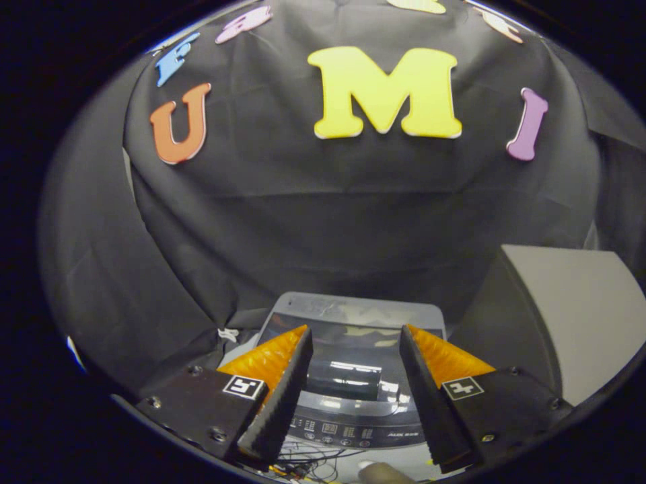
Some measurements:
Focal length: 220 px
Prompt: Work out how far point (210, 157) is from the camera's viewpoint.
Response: 0.548 meters.

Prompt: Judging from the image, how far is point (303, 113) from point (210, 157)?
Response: 0.319 meters.

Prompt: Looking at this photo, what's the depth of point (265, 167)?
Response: 0.550 meters.

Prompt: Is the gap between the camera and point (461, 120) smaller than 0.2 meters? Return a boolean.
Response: False

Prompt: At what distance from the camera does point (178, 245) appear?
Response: 0.789 meters.

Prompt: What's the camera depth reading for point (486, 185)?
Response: 0.461 meters.

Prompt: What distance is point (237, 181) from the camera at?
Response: 0.590 meters.

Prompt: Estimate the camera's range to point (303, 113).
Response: 0.440 meters.

